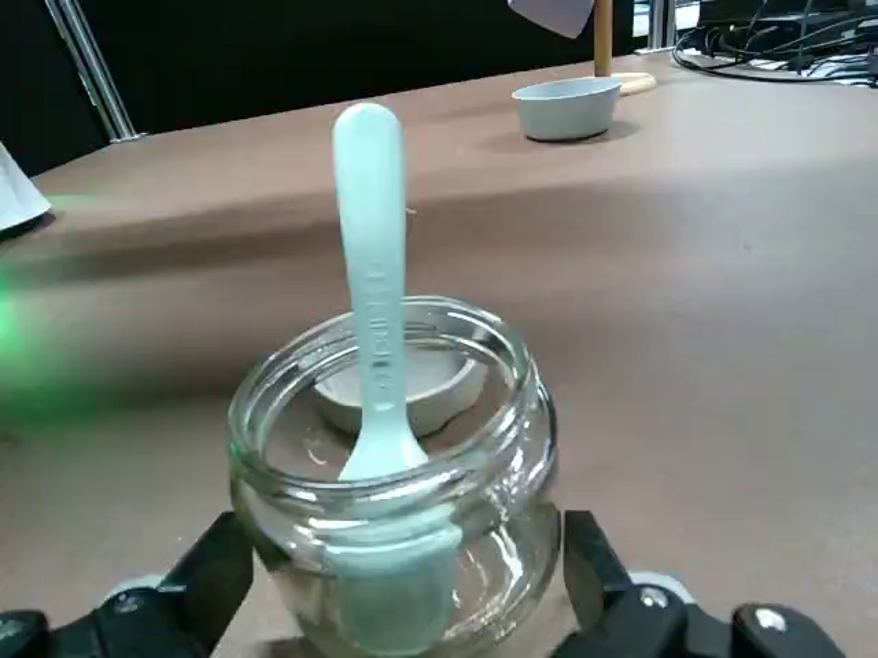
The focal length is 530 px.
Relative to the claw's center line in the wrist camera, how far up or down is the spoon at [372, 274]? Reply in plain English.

To line the gripper up with the spoon at [372, 274] in its own frame, it must move 7.1 centimetres up.

